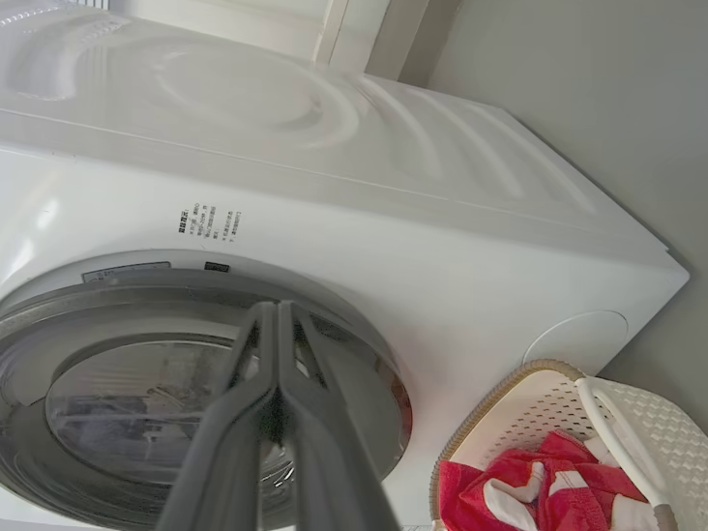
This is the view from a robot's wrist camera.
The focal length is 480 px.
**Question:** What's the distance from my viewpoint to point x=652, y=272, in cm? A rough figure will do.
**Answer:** 50cm.

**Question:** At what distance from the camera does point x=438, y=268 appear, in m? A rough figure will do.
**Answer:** 0.45m.

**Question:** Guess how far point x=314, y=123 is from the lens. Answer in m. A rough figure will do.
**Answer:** 0.52m.

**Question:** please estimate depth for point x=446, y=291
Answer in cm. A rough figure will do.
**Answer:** 47cm.

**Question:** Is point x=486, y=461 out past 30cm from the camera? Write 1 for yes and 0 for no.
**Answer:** 1

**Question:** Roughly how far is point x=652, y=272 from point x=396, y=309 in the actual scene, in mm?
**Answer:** 243mm.

